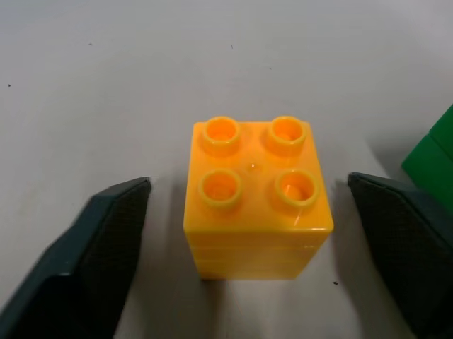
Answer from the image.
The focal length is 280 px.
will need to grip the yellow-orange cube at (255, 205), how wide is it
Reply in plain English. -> Roughly 3.3 cm.
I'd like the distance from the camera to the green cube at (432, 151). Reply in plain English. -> Its depth is about 9.1 cm.
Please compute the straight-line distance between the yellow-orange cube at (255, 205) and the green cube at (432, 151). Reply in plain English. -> About 6.8 cm, straight-line.
